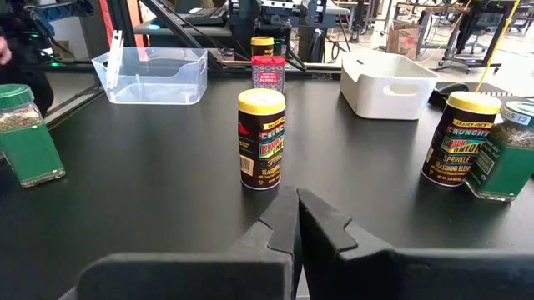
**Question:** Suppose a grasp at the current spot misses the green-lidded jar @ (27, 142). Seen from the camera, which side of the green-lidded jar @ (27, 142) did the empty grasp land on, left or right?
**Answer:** right

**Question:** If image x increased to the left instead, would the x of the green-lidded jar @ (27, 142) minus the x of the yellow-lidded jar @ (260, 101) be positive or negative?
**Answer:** positive

